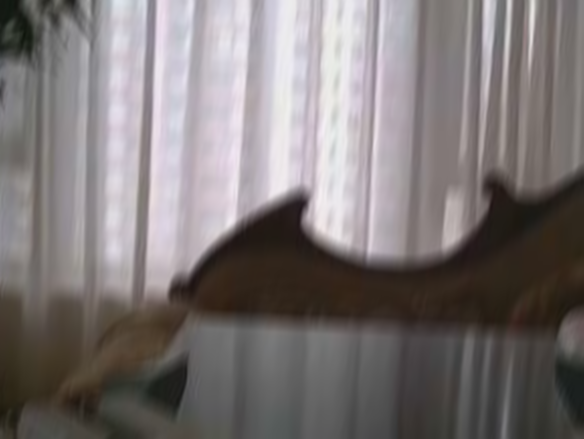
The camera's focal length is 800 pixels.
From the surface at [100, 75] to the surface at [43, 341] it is 0.93 m.
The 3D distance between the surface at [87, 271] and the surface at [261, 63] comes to 0.93 m.
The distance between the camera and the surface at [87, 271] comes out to 2.78 m.
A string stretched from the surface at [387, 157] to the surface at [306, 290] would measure 0.90 m.
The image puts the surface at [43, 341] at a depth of 2.81 m.
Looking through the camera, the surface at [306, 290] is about 2.02 m away.
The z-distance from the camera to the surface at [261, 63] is 2.73 m.
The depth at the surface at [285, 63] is 2.73 m.
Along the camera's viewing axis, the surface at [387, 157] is 2.77 m out.
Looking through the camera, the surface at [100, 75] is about 2.73 m away.
